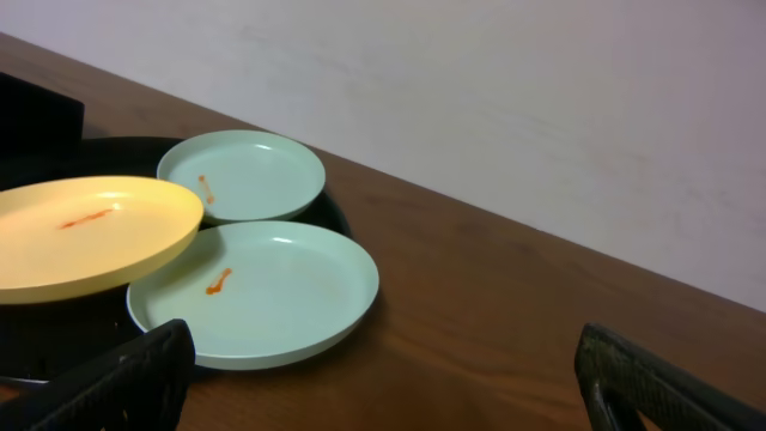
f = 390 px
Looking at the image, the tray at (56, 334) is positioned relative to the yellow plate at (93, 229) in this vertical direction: down.
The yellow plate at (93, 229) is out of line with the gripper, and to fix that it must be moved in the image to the right.
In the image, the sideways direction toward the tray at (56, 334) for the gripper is left.
